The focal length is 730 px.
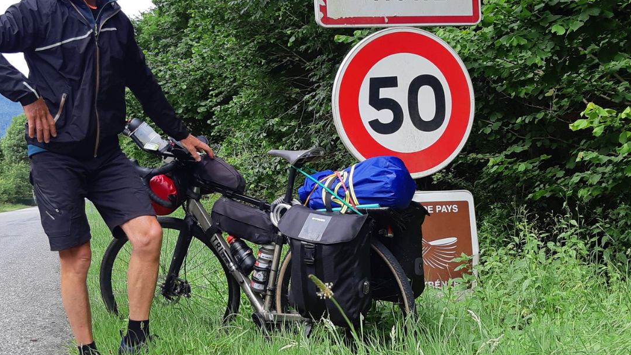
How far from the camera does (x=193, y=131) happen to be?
30.8 m

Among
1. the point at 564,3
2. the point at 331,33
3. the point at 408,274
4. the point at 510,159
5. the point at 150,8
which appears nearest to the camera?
the point at 408,274

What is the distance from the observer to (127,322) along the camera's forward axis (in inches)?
162

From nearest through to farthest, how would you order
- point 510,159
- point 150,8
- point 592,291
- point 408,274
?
point 408,274, point 592,291, point 510,159, point 150,8

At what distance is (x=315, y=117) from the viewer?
1018cm

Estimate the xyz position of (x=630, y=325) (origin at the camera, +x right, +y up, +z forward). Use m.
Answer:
(1.31, -0.62, 3.03)

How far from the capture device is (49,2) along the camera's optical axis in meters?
3.38

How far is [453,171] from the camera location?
24.1ft

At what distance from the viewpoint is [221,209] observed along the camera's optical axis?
3954 millimetres

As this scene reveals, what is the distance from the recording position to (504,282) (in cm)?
394

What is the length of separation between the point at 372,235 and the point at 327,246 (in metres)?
0.36

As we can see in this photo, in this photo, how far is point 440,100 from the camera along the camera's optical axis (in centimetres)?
367

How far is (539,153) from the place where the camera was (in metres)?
6.53

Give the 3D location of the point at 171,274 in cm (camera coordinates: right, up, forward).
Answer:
(-86, -58, 439)

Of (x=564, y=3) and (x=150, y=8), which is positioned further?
(x=150, y=8)

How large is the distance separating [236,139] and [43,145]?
450 inches

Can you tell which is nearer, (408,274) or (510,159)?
(408,274)

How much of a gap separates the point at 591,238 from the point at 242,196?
2.91m

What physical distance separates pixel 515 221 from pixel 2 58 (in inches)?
154

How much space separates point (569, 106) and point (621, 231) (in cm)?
109

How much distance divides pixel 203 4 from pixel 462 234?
15746 mm

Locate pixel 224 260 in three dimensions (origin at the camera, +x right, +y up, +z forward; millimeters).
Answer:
(-504, -460, 4033)

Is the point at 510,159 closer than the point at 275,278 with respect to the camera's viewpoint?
No
